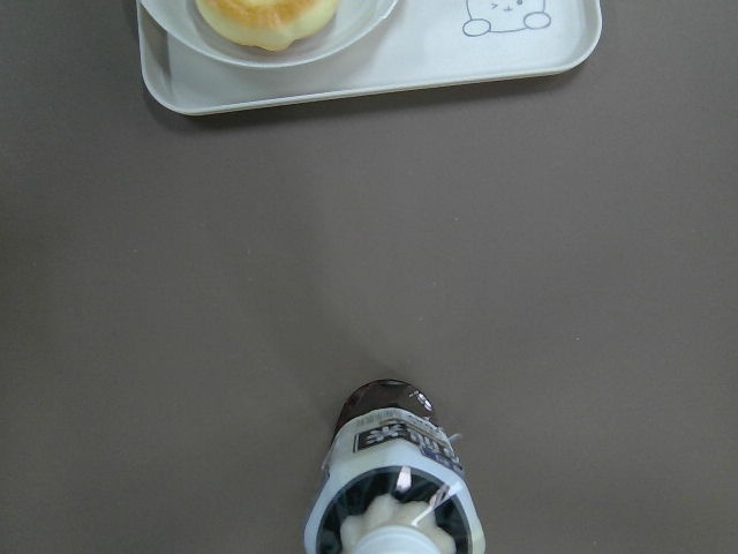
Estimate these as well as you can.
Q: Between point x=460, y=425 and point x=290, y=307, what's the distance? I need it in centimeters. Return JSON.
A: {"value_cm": 13.6}
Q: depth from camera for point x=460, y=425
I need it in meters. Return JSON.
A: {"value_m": 0.347}
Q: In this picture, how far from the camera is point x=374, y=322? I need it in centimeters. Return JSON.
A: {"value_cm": 35.3}
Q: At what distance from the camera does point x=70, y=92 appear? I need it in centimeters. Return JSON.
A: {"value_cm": 36.9}
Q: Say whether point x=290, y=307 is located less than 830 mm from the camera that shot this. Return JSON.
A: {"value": true}
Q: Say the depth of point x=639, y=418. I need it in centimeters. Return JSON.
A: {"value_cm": 34.4}
